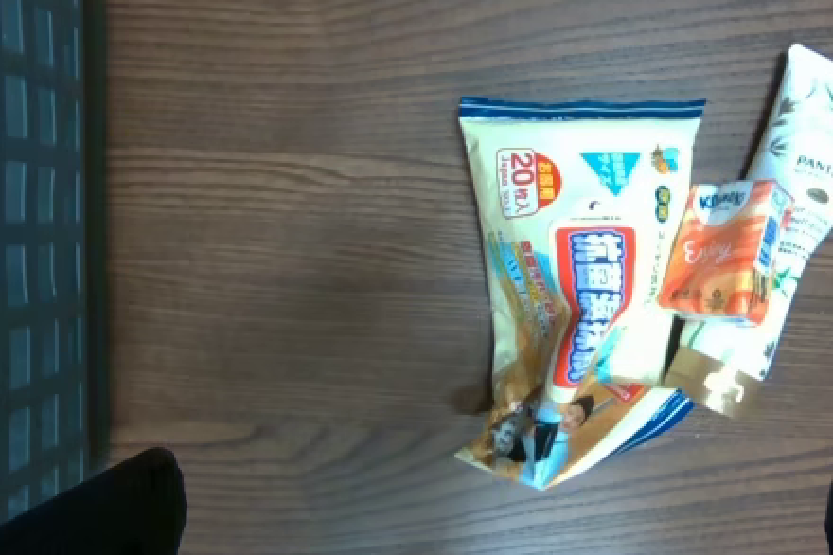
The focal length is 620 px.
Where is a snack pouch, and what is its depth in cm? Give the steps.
Location: (582, 161)
Endpoints: (578, 473), (582, 103)
Size in the image = √((582 - 578)² + (473 - 103)²) = 370 px
True size ≈ 19.9 cm
Depth = focal length · true size / size in the image = 620 · 19.9 / 370 = 33.3 cm
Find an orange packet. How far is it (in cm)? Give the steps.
Location: (716, 285)
Endpoints: (708, 319), (744, 183)
Size in the image = √((744 - 708)² + (319 - 183)²) = 141 px
True size ≈ 7.9 cm
Depth = focal length · true size / size in the image = 620 · 7.9 / 141 = 34.7 cm
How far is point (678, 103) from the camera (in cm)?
35.0
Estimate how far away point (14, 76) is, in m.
0.263
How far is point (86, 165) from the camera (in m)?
0.328
